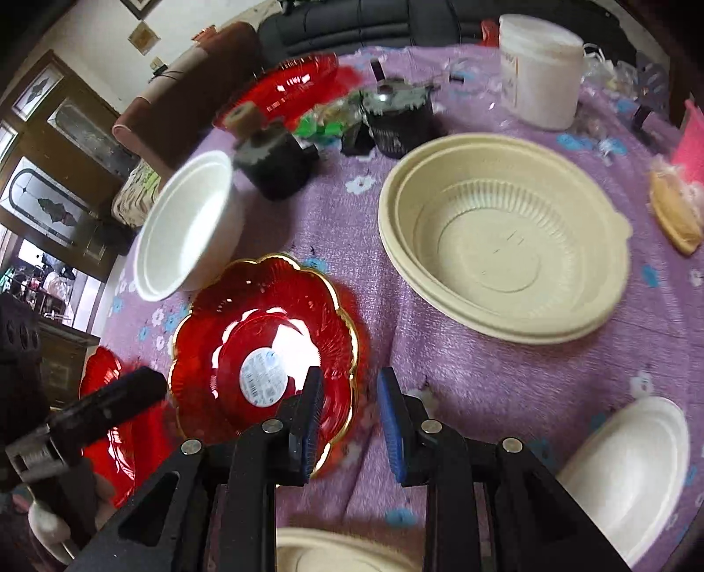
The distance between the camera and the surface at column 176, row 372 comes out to 18.4 cm.
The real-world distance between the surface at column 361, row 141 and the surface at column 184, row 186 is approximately 18.6 cm.
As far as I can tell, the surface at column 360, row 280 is 17.8 cm from the camera.
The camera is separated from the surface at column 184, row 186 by 22.7 cm.
